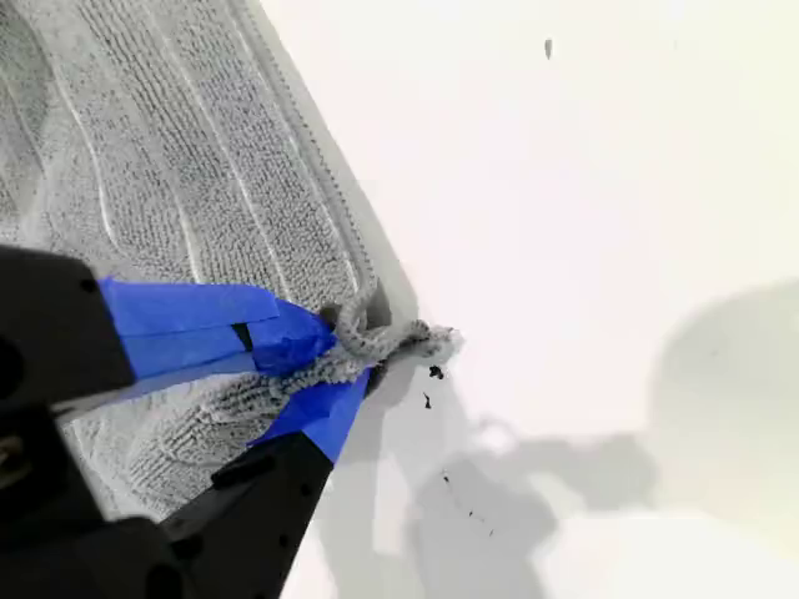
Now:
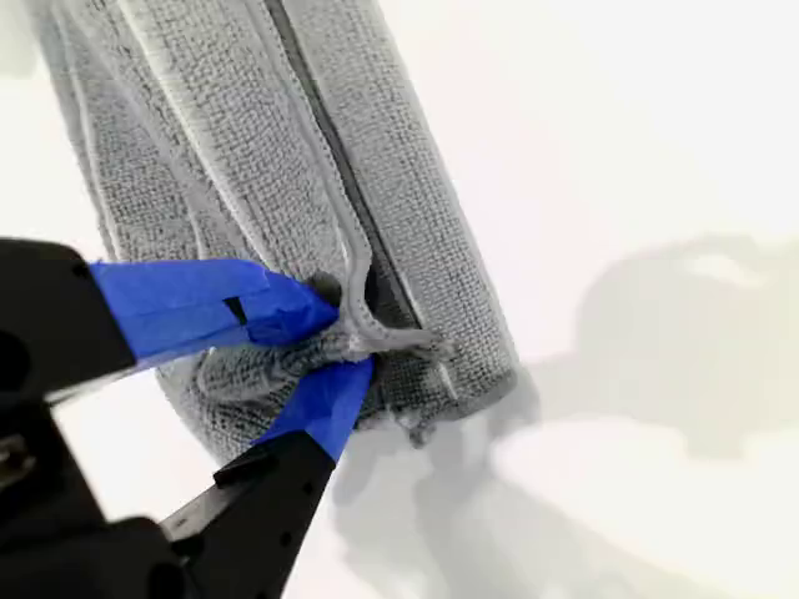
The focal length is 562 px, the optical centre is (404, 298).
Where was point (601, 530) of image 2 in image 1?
out of view
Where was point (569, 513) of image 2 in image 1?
out of view
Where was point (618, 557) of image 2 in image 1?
out of view
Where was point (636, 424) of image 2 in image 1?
out of view
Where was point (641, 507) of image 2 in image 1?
out of view
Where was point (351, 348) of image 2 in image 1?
moved
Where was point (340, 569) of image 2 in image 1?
out of view
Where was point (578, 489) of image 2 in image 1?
out of view
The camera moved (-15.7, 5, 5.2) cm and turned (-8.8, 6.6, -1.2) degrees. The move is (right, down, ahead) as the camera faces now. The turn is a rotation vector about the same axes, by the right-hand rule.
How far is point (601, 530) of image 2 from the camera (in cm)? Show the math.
Match in image 1: out of view, so can't triangulate
Estimated depth ≈ 17.0 cm
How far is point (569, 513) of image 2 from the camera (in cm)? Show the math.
Match in image 1: out of view, so can't triangulate
Estimated depth ≈ 17.1 cm
